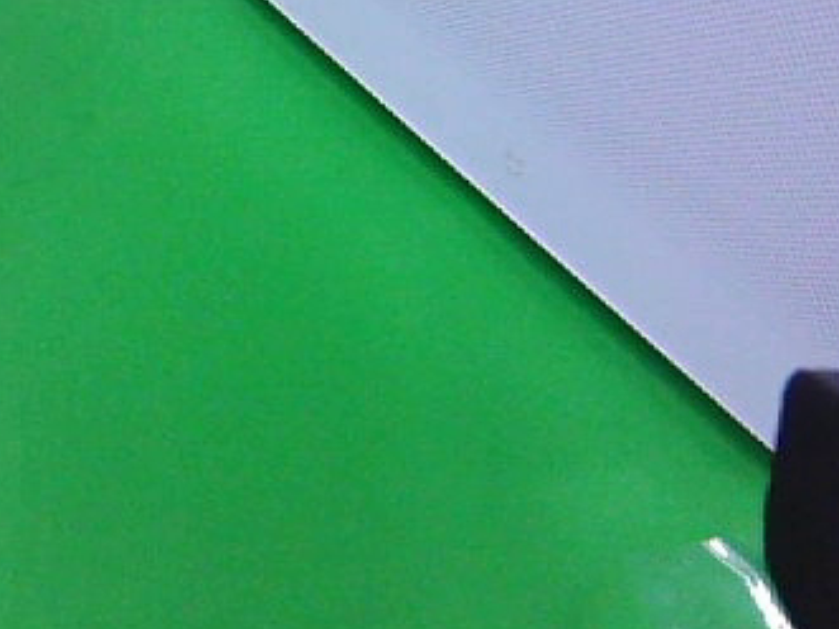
Operator: Which way should the end effector shift to line up with the green cloth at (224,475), left or right?
Robot: left
Operator: Looking at this photo, what's the depth of the green cloth in m?
Robot: 0.371 meters
Operator: Up or down, and how much, to bring the fingers in line with the green cloth in the wrist camera picture in m?
Robot: 0.151 meters down
